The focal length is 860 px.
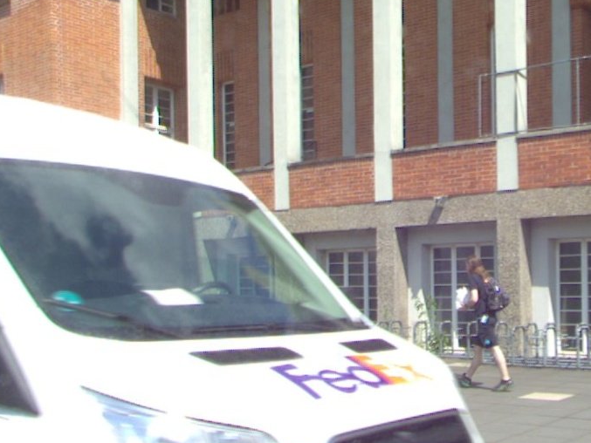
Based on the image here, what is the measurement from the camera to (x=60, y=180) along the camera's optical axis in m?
3.66

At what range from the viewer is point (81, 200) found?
393 cm

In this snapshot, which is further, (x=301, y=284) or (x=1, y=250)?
(x=301, y=284)

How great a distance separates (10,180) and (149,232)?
1488mm

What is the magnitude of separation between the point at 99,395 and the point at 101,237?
6.89 feet

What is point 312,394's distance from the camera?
2741 millimetres

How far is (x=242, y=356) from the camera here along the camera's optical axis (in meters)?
2.98

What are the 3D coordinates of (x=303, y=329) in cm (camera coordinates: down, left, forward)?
(42, -4, 346)

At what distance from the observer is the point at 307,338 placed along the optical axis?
3381 mm

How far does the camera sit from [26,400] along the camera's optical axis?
108 inches

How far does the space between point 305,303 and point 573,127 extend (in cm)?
1545

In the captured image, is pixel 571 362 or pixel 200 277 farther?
pixel 571 362

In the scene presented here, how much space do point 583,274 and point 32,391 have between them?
14.8m

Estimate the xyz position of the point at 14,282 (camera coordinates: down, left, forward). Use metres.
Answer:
(0.20, 0.93, 2.97)

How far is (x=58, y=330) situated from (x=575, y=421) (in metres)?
7.38

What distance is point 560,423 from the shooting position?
8.82m

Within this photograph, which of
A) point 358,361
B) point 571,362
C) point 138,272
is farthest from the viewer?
point 571,362

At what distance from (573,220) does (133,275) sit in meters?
12.6

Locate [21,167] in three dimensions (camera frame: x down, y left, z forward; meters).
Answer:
(-0.19, 1.04, 3.45)

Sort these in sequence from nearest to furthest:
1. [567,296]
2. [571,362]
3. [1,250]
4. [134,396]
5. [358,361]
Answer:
1. [134,396]
2. [1,250]
3. [358,361]
4. [571,362]
5. [567,296]

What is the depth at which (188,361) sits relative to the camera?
2.79 m

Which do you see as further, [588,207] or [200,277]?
[588,207]

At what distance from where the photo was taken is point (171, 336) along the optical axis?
302cm
